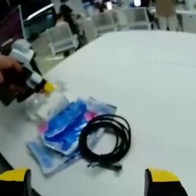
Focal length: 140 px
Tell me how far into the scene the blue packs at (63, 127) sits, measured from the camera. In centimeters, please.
28.2 cm

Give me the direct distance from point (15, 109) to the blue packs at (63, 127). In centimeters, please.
31.7 cm

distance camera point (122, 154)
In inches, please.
9.0 in

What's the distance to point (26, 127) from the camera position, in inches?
14.5 in

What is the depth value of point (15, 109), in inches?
18.7 in

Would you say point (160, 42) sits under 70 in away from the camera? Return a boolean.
True

